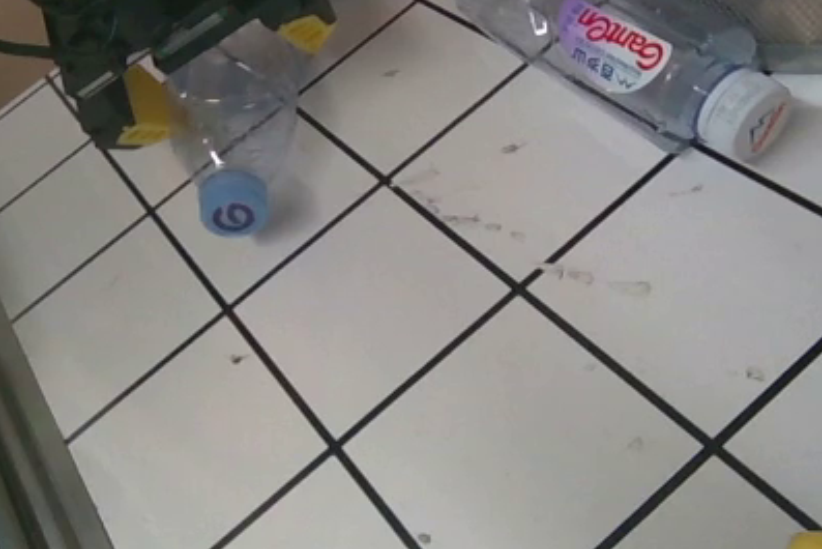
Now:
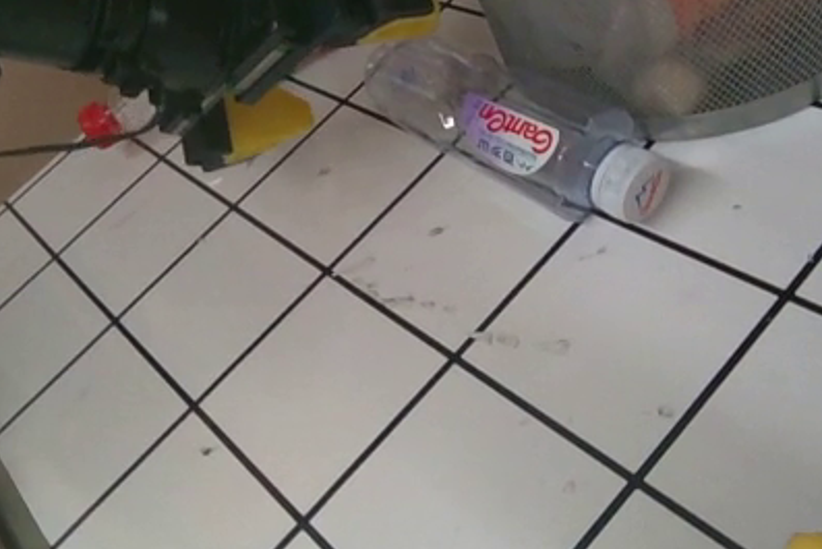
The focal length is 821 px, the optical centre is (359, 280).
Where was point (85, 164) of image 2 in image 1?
hidden
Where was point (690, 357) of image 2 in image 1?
[790, 317]
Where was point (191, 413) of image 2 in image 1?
[224, 317]
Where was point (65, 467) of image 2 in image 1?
[86, 358]
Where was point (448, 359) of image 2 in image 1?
[511, 289]
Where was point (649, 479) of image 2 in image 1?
[728, 446]
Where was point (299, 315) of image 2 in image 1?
[349, 225]
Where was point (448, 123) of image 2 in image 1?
[540, 28]
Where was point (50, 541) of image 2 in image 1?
[65, 434]
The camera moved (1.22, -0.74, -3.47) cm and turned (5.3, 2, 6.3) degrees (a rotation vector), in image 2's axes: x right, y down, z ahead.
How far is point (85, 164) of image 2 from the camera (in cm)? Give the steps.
Same point in image 1: hidden, so can't triangulate
Depth by eye ≈ 61.6 cm
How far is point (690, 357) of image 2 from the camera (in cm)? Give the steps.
Same point in image 1: (790, 317)
Lens distortion: small
With the camera's turn undone = (790, 317) rotated by (-5.3, -2, -6.3) degrees = (762, 347)
Parallax in x = 762 - 690 = 72 px
Pixels from centre = 762 - 359 = 403 px
Depth = (focal length × move right - pixels from centre × move ahead) / parallax = (821 × 1.22 - 403 × (-3.47)) / 72 = (1001.62 - (-1398.41)) / 72 = 2400.03 / 72 = 33.3 cm
